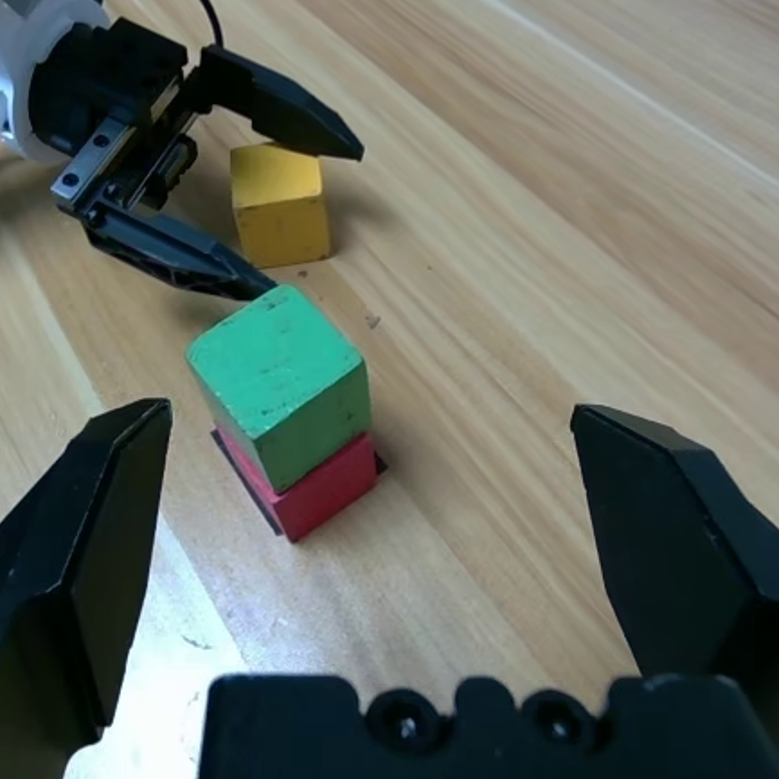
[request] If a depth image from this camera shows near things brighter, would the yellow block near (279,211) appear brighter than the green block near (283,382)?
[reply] no
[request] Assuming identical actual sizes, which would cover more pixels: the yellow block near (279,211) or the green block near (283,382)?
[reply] the green block
